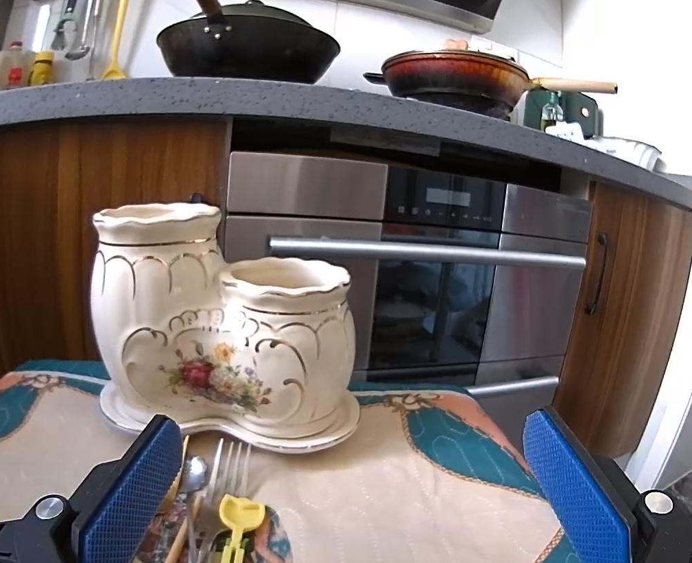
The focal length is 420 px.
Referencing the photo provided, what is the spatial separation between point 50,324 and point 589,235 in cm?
84.8

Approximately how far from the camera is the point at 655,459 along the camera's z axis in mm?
821

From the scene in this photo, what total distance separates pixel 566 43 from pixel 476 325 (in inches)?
45.32

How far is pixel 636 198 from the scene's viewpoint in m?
0.671

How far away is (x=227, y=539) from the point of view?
0.178m

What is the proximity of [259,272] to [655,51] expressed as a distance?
1214mm

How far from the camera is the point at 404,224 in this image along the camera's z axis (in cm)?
55.4

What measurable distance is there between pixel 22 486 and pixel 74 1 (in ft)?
3.610

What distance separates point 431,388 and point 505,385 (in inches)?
12.65

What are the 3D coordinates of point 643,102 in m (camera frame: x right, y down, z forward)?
(0.813, -0.502, 0.874)

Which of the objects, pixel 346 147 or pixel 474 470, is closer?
pixel 474 470

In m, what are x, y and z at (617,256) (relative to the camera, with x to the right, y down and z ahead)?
(0.515, -0.052, 0.684)

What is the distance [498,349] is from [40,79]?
116.8 centimetres

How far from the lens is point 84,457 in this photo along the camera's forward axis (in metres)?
0.221

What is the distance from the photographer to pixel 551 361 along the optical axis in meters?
0.692

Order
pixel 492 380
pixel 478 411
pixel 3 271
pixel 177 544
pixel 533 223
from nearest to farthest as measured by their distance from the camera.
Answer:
1. pixel 177 544
2. pixel 478 411
3. pixel 3 271
4. pixel 533 223
5. pixel 492 380

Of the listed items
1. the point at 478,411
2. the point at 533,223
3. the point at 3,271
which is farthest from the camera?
the point at 533,223

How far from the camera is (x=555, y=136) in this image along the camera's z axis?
55.6 centimetres

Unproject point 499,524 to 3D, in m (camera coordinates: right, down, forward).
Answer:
(0.087, 0.137, 0.201)

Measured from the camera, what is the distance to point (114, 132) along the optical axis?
426 millimetres

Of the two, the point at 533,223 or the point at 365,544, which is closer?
the point at 365,544

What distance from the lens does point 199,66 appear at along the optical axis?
63.5cm

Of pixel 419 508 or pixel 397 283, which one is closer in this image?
pixel 419 508
